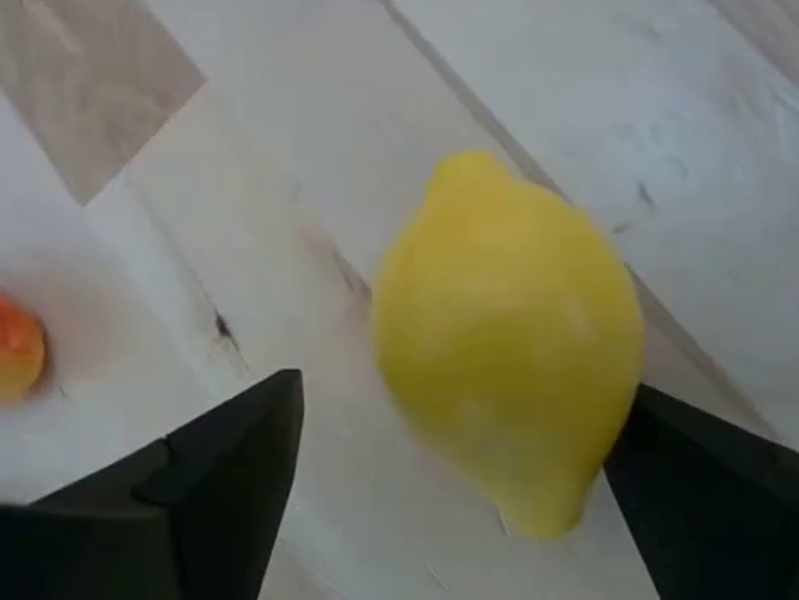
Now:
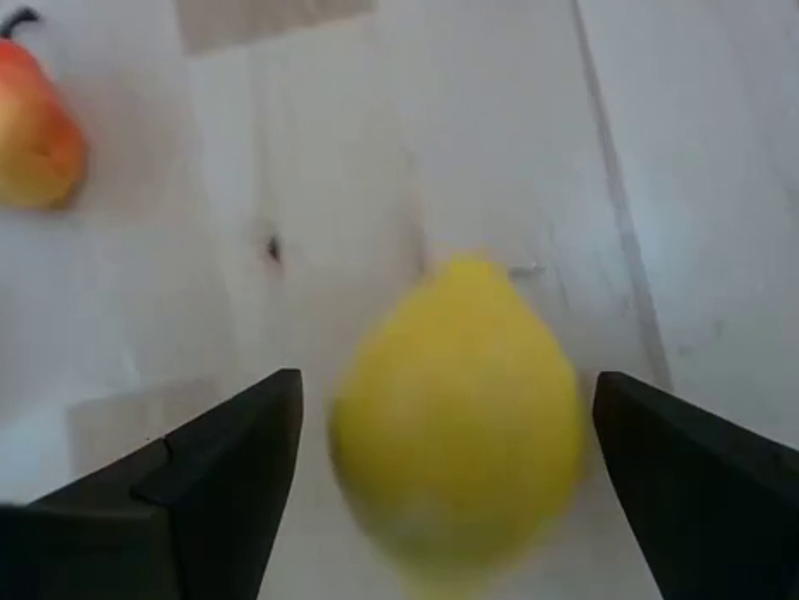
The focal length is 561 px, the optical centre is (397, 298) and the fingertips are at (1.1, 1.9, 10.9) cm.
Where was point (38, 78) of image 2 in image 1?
out of view
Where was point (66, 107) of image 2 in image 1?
[9, 301]
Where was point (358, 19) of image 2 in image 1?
[196, 98]
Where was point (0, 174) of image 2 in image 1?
out of view
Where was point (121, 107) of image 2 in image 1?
[54, 275]
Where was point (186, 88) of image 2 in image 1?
[93, 232]
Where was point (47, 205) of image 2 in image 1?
[29, 388]
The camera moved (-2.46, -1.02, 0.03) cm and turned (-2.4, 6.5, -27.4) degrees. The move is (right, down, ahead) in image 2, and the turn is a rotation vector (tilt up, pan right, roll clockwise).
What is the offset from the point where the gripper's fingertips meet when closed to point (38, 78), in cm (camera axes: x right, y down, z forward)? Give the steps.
Match in image 1: out of view, so can't triangulate
Depth by eye ≈ 11.7 cm
Right of the camera = (x − centre x) × depth ÷ focal length = (38 − 397) × 11.7 ÷ 561 = -7.5 cm
Down from the camera = (y − centre y) × depth ÷ focal length = (78 − 298) × 11.7 ÷ 561 = -4.6 cm
Offset = (right, down, depth) − fingertips = (-7.5, -4.6, 11.7) − (1.1, 1.9, 10.9) = (-8.6, -6.5, 0.8) cm
Would closing now pinch that exact spot? no
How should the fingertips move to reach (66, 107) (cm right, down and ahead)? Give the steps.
Match in image 1: (9, 301)
Lens distortion: small
Without the rotation = (9, 301) rotated by (2.4, -6.5, 27.4) degrees = (-41, 65)
Disparity in x = -41 − 66 = -107 px
Pixels from centre = -41 − 397 = -438 px
Depth = (focal length × move right − pixels from centre × move ahead) ÷ disparity = (561 × (-2.46) − (-438) × 0.03) ÷ (-107) = (-1380.06 − (-13.14)) ÷ (-107) = -1366.92 ÷ (-107) = 12.8 cm
Right of the camera = (x − centre x) × depth ÷ focal length = (66 − 397) × 12.8 ÷ 561 = -7.6 cm
Down from the camera = (y − centre y) × depth ÷ focal length = (107 − 298) × 12.8 ÷ 561 = -4.4 cm
Offset = (right, down, depth) − fingertips = (-7.6, -4.4, 12.8) − (1.1, 1.9, 10.9) = (-8.7, -6.3, 1.9) cm
Would closing now pinch that exact spot? no
